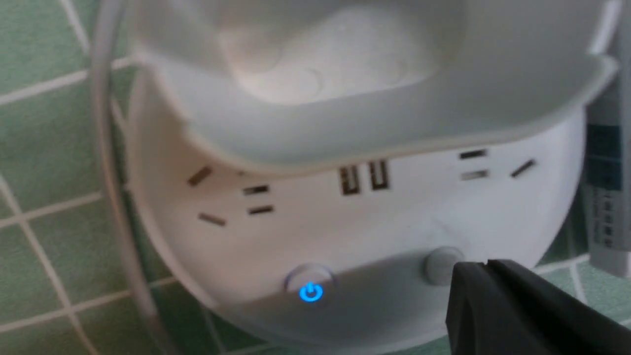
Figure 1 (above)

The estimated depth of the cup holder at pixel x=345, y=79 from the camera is 119 mm.
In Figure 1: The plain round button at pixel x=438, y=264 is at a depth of 138 mm.
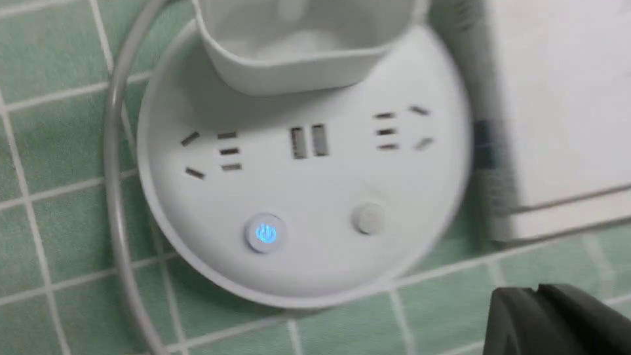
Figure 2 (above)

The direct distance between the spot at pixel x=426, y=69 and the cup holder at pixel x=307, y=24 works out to 54 mm.
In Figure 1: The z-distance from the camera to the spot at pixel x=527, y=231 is 140 mm.
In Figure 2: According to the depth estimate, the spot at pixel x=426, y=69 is 254 mm from the camera.
